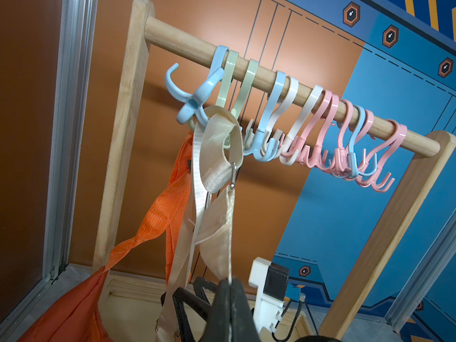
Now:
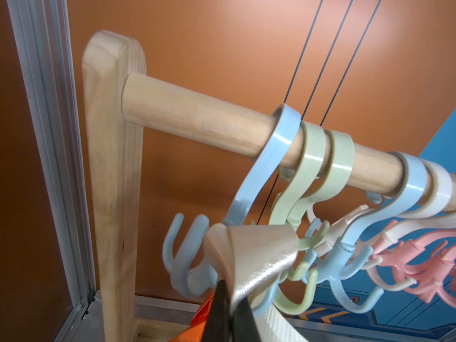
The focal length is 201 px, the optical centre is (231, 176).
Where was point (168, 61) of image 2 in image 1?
[159, 53]
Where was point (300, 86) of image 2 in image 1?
hidden
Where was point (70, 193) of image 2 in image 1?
[68, 147]
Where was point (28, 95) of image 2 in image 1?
[58, 61]
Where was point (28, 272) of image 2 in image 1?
[20, 206]
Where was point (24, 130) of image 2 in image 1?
[49, 84]
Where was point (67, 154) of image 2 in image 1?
[73, 113]
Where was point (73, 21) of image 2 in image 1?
[98, 22]
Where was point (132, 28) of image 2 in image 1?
hidden
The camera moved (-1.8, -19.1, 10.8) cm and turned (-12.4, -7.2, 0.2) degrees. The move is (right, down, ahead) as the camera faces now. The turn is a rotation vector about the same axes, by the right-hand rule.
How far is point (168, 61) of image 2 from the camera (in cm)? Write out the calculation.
Same point in image 1: (159, 53)
Lens distortion: small, but non-square pixels can throw off triangulation
Depth by eye ≈ 28.9 cm
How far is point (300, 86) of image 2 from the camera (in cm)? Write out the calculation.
Same point in image 1: hidden, so can't triangulate
Depth by eye ≈ 30.6 cm
